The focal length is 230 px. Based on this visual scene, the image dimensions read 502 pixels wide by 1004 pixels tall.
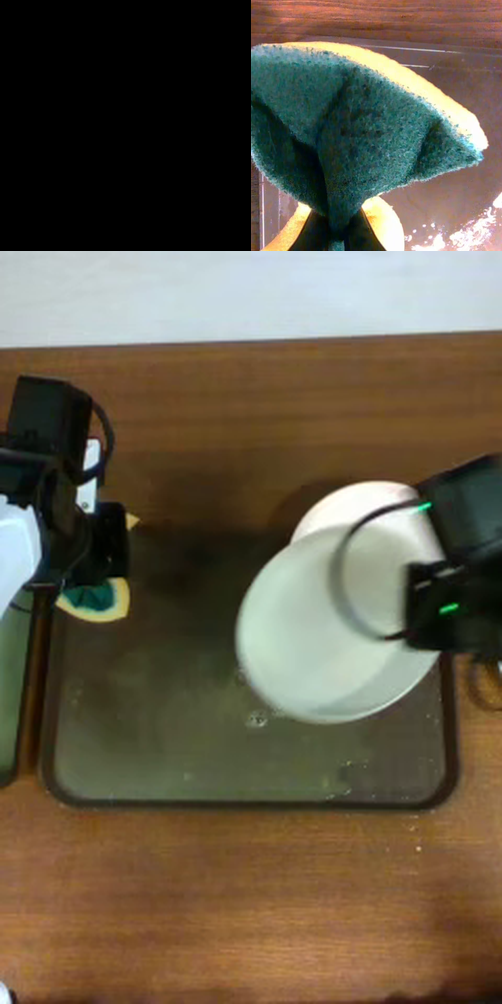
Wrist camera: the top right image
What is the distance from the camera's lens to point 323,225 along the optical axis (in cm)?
6.6

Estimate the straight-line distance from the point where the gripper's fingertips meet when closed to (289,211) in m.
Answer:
0.117

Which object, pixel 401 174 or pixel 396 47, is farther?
pixel 396 47

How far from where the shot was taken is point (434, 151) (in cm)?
6.9

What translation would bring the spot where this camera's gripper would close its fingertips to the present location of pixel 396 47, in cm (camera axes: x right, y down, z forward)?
(3.1, -9.6, 9.0)

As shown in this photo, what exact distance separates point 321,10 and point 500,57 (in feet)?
0.495

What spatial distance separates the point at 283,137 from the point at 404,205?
166 millimetres

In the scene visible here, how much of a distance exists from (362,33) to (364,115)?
13.5 centimetres

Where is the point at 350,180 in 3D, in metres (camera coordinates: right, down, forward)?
(-0.008, 0.017, 0.069)

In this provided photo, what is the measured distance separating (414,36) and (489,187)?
0.505 feet

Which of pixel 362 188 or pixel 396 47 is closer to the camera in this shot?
pixel 362 188

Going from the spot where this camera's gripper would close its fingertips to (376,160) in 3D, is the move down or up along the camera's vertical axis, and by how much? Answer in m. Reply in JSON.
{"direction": "up", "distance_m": 0.023}

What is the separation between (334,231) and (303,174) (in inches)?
0.83

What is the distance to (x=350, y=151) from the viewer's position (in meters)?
0.068

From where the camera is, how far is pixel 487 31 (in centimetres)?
20.4

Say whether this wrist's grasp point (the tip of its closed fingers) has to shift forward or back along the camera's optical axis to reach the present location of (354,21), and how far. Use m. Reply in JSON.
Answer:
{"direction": "forward", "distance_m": 0.083}

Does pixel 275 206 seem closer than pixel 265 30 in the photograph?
No

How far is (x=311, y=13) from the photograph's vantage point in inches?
6.61

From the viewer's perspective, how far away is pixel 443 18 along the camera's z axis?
19.3cm

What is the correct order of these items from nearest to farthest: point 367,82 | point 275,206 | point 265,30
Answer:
point 367,82, point 265,30, point 275,206

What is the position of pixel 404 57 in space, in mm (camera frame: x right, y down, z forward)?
(21, -54, 186)

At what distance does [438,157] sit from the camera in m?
0.069

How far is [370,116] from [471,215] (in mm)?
207

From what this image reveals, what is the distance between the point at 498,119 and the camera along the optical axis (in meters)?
0.218

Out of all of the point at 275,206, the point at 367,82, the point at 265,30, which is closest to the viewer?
the point at 367,82

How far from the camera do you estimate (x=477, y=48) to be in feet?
0.667

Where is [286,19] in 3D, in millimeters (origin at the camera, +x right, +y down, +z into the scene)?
(-68, -82, 164)
